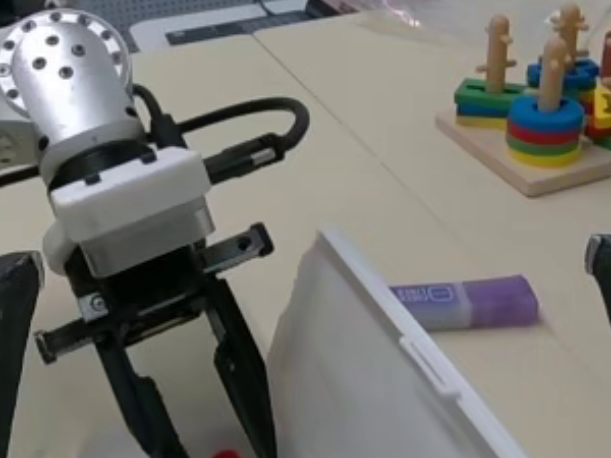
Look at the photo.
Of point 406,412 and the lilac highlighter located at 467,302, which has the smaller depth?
point 406,412
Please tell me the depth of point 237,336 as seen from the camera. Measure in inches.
12.3
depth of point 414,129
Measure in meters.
0.634
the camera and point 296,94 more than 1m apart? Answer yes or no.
No
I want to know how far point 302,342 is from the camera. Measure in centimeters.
33.2
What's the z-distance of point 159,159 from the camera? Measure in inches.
10.4
